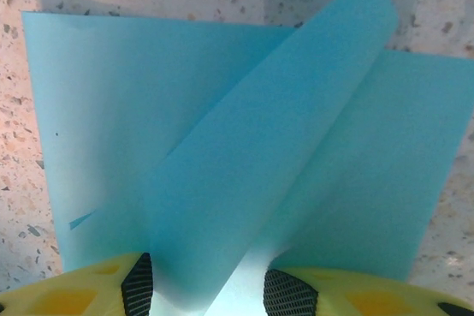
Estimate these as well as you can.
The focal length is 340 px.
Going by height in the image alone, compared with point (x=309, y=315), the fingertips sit higher.
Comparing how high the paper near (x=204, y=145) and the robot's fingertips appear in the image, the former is higher.
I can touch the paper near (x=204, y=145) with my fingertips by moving 0.004 metres left, 0.037 metres up and 0.002 metres forward.
